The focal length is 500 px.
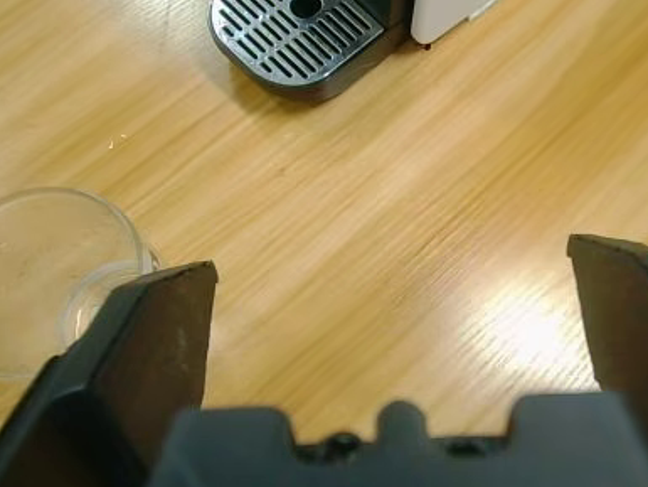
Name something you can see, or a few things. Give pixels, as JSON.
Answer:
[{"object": "cup", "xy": [32, 280]}]

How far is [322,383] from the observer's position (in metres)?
0.252

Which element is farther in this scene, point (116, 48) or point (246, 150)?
point (116, 48)

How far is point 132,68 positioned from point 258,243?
132 millimetres

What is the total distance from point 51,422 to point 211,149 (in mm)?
242

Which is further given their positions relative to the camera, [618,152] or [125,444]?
[618,152]

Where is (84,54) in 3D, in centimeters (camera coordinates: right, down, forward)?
(-13.8, -10.8, 32.6)

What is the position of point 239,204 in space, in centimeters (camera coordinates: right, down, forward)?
(-4.6, -2.1, 28.9)

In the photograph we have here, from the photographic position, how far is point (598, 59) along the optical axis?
1.045ft

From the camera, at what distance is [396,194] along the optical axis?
0.289 m

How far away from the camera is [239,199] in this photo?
290 millimetres

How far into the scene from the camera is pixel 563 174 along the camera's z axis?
29.0 cm

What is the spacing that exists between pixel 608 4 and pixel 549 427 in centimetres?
37.5

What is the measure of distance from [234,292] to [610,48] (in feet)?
0.931

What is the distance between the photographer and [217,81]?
0.318 m

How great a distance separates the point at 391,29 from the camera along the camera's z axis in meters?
0.299

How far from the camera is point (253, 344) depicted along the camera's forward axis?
26.1cm

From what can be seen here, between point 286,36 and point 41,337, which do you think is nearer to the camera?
point 41,337
